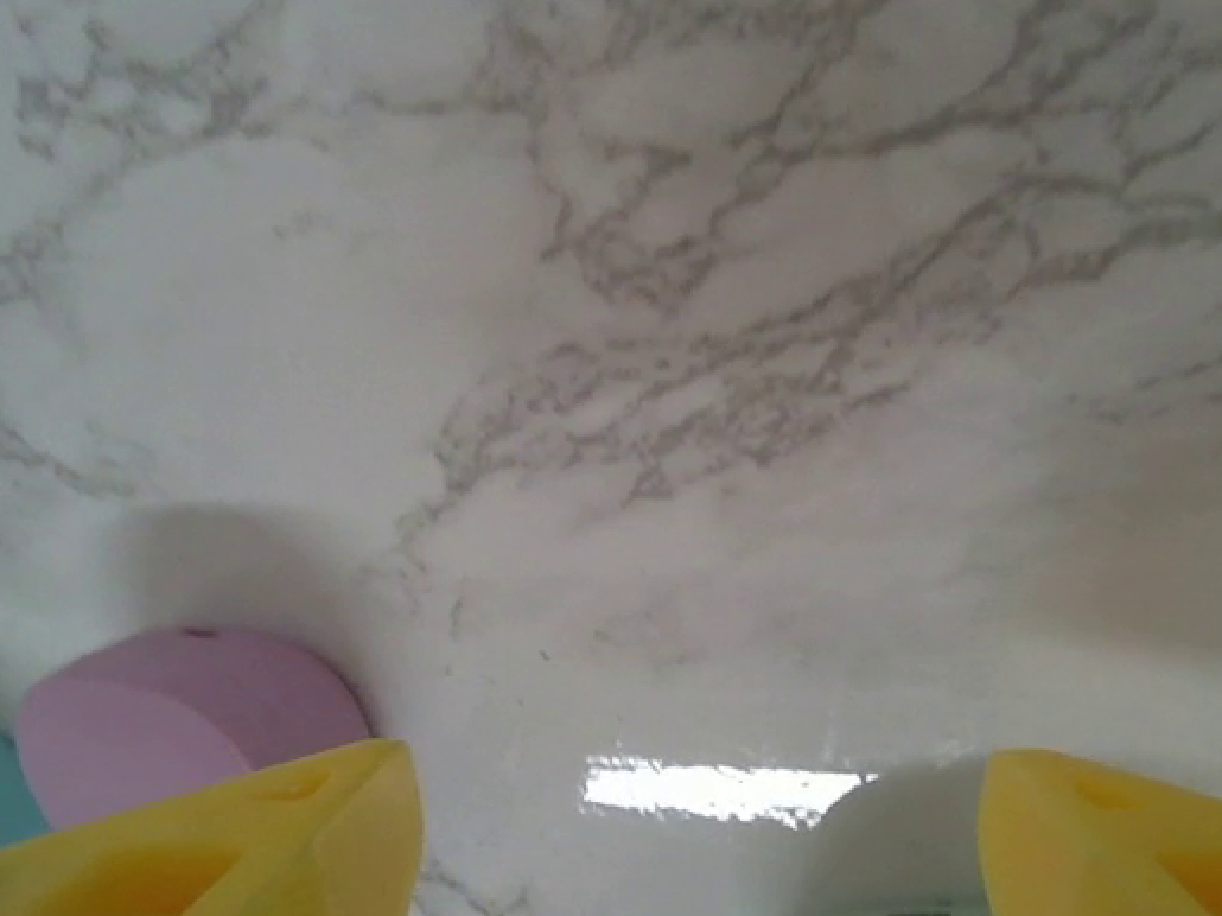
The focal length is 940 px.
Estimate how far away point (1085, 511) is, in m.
0.101
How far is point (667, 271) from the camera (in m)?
0.112
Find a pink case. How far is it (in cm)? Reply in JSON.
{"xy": [186, 715], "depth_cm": 13.5}
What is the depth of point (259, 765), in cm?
13.4
